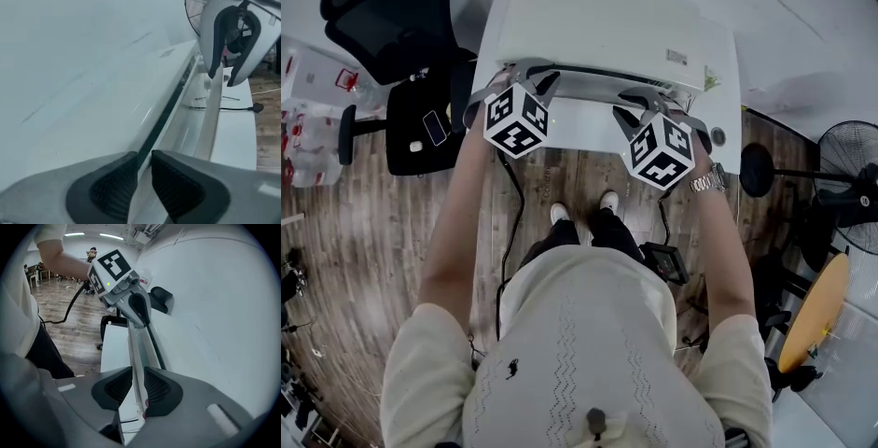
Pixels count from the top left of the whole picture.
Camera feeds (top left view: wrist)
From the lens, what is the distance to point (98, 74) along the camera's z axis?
57.6cm

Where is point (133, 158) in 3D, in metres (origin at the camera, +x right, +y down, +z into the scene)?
(-0.006, 0.039, 0.104)

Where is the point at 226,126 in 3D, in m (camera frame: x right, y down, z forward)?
(0.275, 0.054, 0.353)

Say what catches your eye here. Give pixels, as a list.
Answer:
- smooth white handle (210, 119)

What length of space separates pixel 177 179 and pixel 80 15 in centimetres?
71.1

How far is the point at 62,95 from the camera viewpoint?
46.1 cm

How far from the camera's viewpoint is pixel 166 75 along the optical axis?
0.187 meters

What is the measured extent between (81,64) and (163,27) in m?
0.918

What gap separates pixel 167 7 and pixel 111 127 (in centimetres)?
154.0

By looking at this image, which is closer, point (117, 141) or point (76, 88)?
point (117, 141)

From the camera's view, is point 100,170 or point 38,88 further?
point 38,88

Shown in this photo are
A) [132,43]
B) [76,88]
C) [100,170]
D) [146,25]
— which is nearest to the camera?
[100,170]

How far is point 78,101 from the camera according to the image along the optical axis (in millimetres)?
515

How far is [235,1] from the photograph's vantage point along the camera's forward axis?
8.3 cm

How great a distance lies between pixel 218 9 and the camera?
0.320 ft

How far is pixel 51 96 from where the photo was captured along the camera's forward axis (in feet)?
1.417

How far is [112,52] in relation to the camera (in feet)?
2.045
